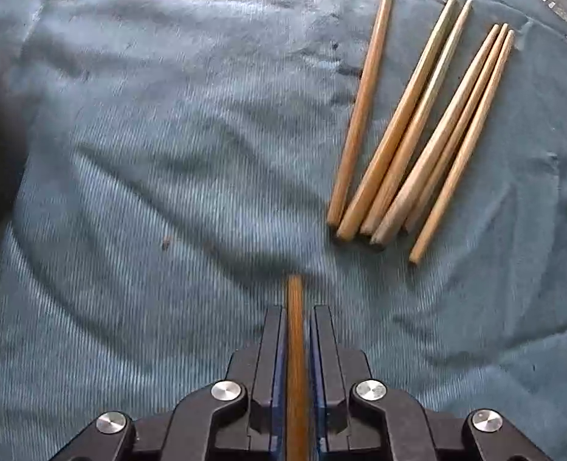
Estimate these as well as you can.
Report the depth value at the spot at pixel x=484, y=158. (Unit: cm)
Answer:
18.0
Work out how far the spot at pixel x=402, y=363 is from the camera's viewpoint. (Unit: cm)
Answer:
13.4
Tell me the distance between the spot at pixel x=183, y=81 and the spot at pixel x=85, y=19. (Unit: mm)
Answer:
75
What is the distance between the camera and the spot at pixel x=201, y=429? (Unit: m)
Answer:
0.066
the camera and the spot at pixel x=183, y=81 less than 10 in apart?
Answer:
Yes
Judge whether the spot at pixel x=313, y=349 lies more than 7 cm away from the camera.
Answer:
Yes
